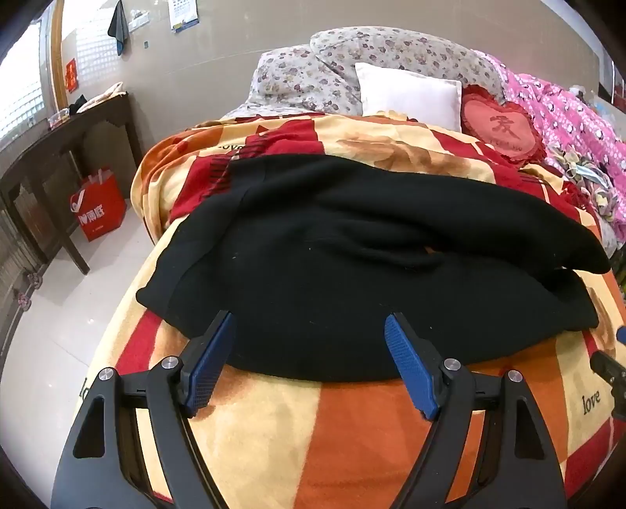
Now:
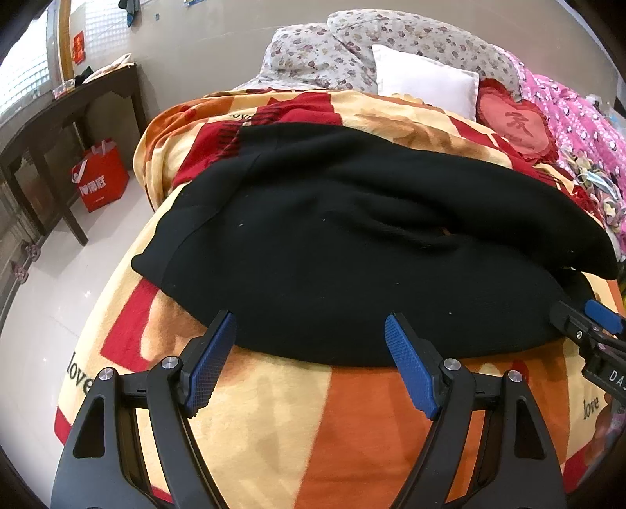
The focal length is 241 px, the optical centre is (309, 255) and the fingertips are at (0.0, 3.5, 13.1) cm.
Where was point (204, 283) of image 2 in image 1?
[203, 314]
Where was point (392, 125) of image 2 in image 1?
[372, 148]
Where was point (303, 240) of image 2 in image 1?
[293, 268]
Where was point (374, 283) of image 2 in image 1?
[361, 305]
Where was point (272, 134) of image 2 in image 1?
[259, 166]
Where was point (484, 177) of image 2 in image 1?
[465, 193]
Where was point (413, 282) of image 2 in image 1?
[399, 301]
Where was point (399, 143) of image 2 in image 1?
[380, 167]
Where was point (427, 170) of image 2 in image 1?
[409, 192]
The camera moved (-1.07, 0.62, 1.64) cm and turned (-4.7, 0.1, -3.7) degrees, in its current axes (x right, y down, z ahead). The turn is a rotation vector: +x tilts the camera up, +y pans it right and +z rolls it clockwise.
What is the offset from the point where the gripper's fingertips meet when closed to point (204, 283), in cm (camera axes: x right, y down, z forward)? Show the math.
Same point in image 1: (203, 314)
Lens distortion: small
Corrected for the turn = (203, 314) rotated by (4.7, -0.1, 3.7) degrees = (201, 287)
Disparity in y = 287 - 283 = 4 px, too small to triangulate
Estimated depth ≈ 15.4 cm
Right of the camera ≈ -7.3 cm
Down from the camera ≈ 2.0 cm
From the fingertips = (right, down, depth) - fingertips = (-7.3, 2.0, 15.4) - (0.0, 3.5, 13.1) = (-7.3, -1.5, 2.3) cm
Between the fingers? no
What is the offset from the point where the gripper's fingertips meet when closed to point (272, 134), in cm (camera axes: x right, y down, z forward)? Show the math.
Same point in image 1: (259, 166)
Lens distortion: too large to triangulate
Estimated depth ≈ 27.4 cm
Right of the camera ≈ -4.8 cm
Down from the camera ≈ -15.2 cm
From the fingertips = (right, down, depth) - fingertips = (-4.8, -15.2, 27.4) - (0.0, 3.5, 13.1) = (-4.8, -18.7, 14.3) cm
Between the fingers? no
